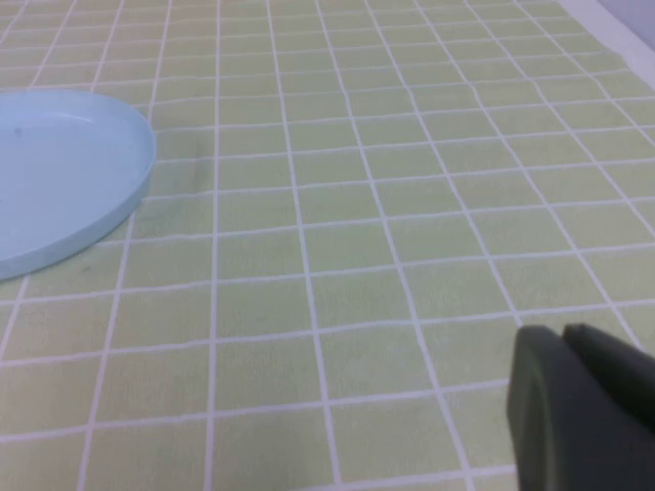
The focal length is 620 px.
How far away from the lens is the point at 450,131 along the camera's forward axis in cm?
46.3

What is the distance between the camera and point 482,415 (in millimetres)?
274

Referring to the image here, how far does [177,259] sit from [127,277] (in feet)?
0.096

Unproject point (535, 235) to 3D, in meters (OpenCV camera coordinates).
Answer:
(0.124, -0.014, 0.369)

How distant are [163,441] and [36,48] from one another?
18.50 inches

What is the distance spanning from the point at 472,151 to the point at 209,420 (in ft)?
0.890

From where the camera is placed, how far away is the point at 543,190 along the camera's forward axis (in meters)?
0.405

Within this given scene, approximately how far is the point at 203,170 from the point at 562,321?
0.250 metres

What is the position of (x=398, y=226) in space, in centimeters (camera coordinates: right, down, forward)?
(4.4, -2.0, 37.7)

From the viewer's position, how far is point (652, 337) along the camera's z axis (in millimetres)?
309

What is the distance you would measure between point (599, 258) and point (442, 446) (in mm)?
160

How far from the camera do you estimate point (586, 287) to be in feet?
1.101

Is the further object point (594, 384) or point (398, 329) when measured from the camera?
point (398, 329)

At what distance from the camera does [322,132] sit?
1.523 ft

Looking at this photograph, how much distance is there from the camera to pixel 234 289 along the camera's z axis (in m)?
0.337

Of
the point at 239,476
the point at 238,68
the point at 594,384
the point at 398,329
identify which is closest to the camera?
the point at 594,384

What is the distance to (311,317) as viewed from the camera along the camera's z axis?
321 millimetres

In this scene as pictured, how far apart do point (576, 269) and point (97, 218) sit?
27.2cm

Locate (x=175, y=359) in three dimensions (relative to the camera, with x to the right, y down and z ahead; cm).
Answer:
(-7.3, 4.9, 30.1)

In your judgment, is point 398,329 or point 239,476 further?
point 398,329

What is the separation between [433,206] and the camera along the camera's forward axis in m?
0.393

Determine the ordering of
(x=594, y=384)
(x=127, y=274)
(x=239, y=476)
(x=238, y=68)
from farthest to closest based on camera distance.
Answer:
(x=238, y=68) → (x=127, y=274) → (x=239, y=476) → (x=594, y=384)

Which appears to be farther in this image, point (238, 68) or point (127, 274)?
point (238, 68)
